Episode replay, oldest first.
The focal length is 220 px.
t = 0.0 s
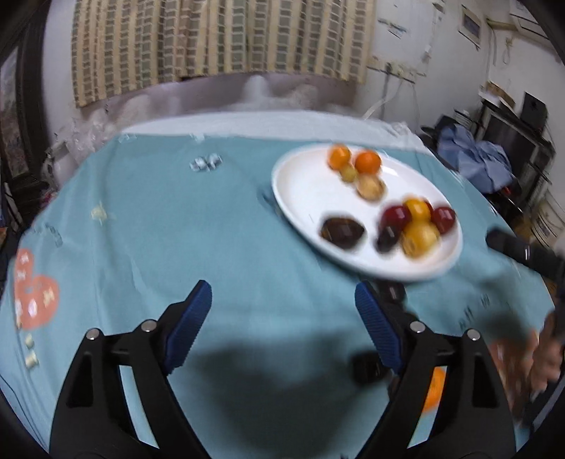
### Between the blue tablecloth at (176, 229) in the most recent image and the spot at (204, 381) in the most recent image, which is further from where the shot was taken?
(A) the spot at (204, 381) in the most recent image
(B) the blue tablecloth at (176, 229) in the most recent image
(B) the blue tablecloth at (176, 229) in the most recent image

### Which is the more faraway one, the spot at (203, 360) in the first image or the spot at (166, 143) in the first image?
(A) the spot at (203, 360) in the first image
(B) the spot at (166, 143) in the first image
(B) the spot at (166, 143) in the first image

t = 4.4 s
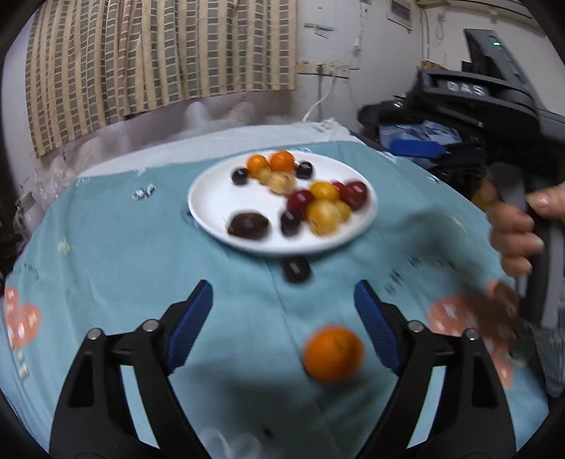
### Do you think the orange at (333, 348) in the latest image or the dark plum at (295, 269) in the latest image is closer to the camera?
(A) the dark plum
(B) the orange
(B) the orange

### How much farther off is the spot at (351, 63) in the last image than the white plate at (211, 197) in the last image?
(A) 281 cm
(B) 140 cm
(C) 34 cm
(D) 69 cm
(D) 69 cm

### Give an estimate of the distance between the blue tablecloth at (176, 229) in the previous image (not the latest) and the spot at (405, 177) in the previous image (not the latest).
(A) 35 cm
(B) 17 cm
(A) 35 cm

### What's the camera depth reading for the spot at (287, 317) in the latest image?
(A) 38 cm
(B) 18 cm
(B) 18 cm

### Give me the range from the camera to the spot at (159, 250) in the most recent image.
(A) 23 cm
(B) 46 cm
(A) 23 cm

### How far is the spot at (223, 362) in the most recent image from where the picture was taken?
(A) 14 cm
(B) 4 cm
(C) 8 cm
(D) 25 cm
(A) 14 cm

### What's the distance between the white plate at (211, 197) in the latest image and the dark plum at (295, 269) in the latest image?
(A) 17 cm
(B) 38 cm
(A) 17 cm

